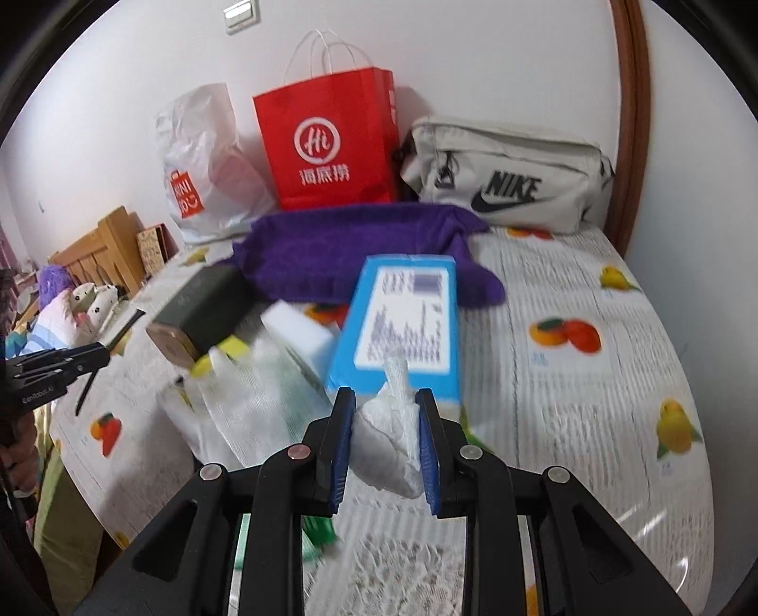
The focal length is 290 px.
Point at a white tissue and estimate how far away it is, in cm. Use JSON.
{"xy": [385, 426], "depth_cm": 11.1}
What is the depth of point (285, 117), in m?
0.394
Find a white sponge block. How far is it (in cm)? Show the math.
Pixel: (309, 340)
Endpoints: (289, 351), (319, 324)
Span in the image = √((319 - 289)² + (351 - 324)²) = 40 px
Actual span ≈ 3.4 cm
Distance from the camera = focal length × actual span / span in the image = 290 × 3.4 / 40 = 24.6 cm
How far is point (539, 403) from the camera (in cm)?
21.5
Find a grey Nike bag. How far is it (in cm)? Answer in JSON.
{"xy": [519, 176], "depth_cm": 37.9}
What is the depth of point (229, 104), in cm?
37.4
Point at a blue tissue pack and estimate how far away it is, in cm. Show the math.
Pixel: (403, 304)
Endpoints: (345, 320), (458, 339)
Span in the image = √((458 - 345)² + (339 - 320)²) = 115 px
Actual span ≈ 8.8 cm
Distance from the camera = focal length × actual span / span in the image = 290 × 8.8 / 115 = 22.2 cm
